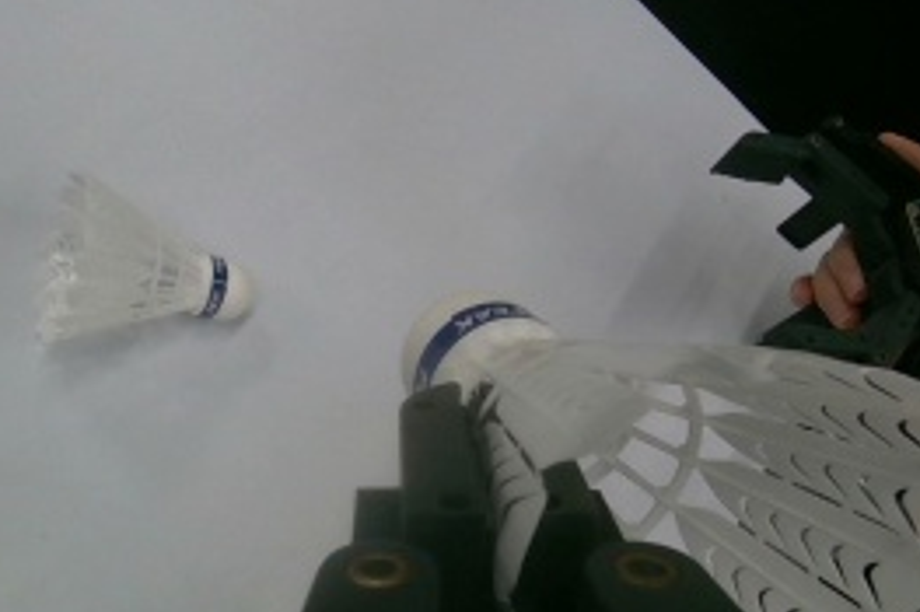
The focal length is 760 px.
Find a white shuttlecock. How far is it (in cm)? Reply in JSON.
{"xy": [134, 274], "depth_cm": 27.3}
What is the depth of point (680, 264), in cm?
44.7
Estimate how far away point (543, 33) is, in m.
0.460
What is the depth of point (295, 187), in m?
0.360
